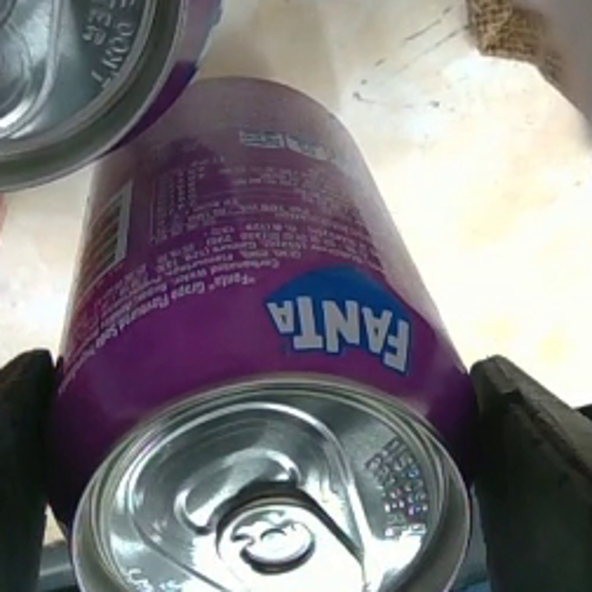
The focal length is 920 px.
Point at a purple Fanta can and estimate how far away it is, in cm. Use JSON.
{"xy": [264, 416], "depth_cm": 11.5}
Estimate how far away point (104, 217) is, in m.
0.160
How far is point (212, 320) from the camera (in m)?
0.119
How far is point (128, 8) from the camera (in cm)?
10.9
